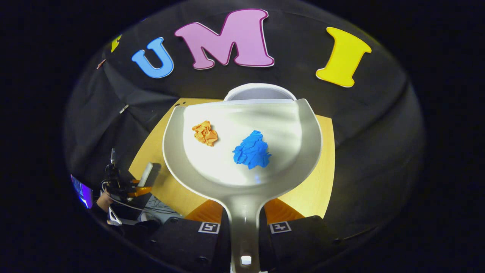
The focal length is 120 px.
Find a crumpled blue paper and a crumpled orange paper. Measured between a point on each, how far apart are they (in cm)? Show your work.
Crumpled blue paper: pixel (251, 151), depth ≈ 14.9 cm
Crumpled orange paper: pixel (205, 132), depth ≈ 16.0 cm
Gap across the image ≈ 6.8 cm
Depth gap = 16.0 - 14.9 = 1.1 cm
Straight-line distance = sqrt(gap across the image^2 + depth gap^2) = sqrt(6.8^2 + 1.1^2) = 6.9 cm
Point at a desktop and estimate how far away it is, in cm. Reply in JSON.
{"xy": [320, 178], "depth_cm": 34.6}
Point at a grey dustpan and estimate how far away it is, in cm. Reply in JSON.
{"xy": [288, 125], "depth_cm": 15.8}
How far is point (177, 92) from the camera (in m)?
0.60
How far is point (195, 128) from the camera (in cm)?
16.2
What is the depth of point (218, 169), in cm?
14.5
